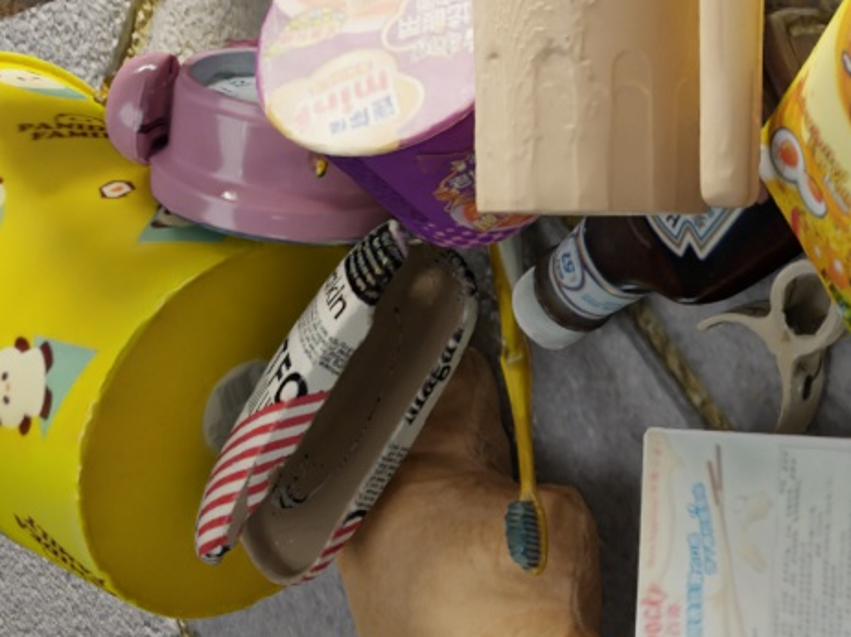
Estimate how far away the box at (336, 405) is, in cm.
71.6
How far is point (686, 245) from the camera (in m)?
0.613
